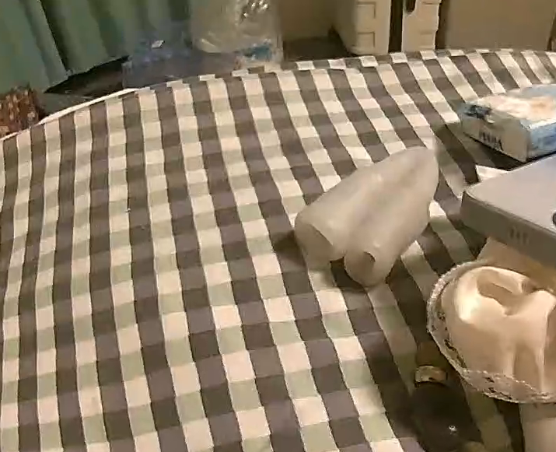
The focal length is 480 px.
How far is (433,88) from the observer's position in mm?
243

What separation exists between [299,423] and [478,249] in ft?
0.312

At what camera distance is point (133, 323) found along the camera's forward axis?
162 millimetres

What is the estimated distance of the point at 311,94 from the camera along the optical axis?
0.244 meters

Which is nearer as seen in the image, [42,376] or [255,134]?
[42,376]

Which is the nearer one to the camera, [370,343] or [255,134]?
[370,343]

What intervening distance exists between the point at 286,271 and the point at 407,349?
5.1 centimetres

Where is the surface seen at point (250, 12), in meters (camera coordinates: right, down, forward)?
(-0.092, -0.568, 1.177)

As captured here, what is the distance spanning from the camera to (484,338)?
0.111 metres

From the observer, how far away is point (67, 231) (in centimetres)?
20.0

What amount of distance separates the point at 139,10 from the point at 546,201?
1822mm

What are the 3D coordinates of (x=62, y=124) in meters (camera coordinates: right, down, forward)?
(-0.119, -0.063, 0.246)

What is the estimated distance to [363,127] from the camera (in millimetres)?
225

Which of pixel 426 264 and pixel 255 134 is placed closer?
pixel 426 264

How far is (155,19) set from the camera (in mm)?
1672

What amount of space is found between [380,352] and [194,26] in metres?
1.287

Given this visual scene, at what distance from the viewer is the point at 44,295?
0.179 m
